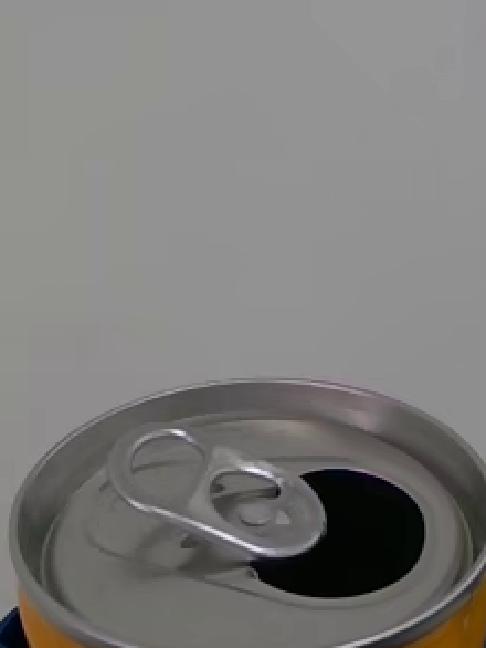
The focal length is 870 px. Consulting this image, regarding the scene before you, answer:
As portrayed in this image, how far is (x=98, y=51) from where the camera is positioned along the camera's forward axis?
214 mm

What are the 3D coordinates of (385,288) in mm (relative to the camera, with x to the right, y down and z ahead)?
(49, -12, 295)

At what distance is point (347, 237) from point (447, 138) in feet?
0.193

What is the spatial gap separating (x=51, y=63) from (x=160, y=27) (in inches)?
1.30

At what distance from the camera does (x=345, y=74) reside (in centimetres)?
26.9

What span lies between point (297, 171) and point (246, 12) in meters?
0.049

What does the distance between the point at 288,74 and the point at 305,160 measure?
0.086ft

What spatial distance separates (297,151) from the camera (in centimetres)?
26.1

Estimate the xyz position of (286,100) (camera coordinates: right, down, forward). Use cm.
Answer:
(1.3, -6.6, 25.6)

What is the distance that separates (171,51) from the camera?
0.228 m

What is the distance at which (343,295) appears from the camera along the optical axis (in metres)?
0.283

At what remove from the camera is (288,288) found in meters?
0.267

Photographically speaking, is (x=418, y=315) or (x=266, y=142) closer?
(x=266, y=142)

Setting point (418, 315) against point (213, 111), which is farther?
point (418, 315)

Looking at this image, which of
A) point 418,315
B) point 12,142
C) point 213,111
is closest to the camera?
point 12,142

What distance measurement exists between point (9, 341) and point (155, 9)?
9.2 cm

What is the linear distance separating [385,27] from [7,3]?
12.8 centimetres

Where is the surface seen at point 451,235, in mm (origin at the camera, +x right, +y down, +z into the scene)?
(76, -32, 313)

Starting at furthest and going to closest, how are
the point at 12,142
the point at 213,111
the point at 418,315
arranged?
the point at 418,315 > the point at 213,111 > the point at 12,142

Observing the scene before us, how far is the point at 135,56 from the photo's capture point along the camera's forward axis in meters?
0.221

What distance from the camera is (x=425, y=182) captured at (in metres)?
0.300

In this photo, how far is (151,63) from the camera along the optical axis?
225 mm
